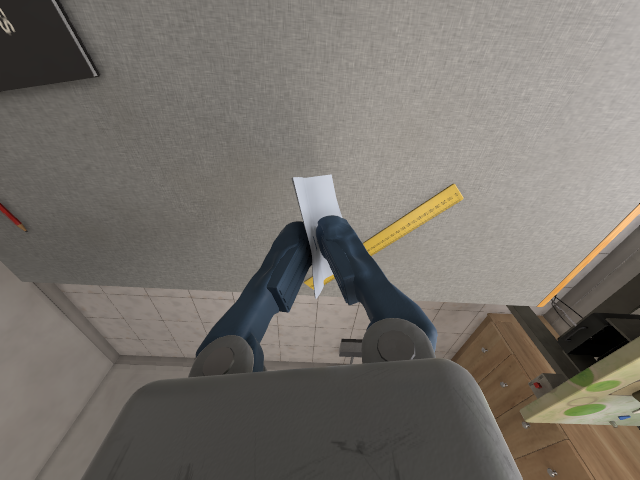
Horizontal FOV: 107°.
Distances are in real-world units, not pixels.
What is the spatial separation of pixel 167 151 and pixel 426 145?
347mm

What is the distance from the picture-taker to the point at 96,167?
335 millimetres

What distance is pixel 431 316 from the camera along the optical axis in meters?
1.793

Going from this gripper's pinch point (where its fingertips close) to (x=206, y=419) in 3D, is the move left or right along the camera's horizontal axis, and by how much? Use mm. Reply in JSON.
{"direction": "left", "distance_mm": 19}

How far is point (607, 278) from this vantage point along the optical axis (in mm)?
1405

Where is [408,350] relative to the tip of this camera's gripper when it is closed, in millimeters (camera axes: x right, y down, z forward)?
(24, 30, -64)

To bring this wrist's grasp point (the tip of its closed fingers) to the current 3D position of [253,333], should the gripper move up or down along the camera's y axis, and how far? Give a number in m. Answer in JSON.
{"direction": "down", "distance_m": 0.035}

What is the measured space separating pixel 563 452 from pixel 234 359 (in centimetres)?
196.1

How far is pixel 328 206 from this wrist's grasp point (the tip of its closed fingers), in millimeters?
19

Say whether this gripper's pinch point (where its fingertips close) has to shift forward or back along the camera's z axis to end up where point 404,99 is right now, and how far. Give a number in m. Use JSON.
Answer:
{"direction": "forward", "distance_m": 0.158}

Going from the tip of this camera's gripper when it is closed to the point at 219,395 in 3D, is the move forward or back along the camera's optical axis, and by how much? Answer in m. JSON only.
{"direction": "back", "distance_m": 0.077}

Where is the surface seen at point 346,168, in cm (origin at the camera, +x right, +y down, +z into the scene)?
(3.7, -10.1, 33.2)

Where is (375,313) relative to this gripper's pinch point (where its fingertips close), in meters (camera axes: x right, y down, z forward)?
(0.019, 0.025, -0.050)

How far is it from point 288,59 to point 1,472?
2649 millimetres

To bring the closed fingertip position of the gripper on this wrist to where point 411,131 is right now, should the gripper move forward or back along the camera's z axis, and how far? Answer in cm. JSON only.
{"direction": "forward", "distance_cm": 17.9}

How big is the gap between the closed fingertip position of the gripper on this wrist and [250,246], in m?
0.322

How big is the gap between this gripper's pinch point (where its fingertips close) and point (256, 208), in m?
0.273

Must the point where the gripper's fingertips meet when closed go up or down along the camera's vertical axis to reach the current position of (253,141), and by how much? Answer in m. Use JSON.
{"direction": "up", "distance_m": 0.127}

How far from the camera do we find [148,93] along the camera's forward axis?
279mm

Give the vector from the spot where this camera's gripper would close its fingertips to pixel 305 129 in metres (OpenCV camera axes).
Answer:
(-0.017, -0.139, 0.179)
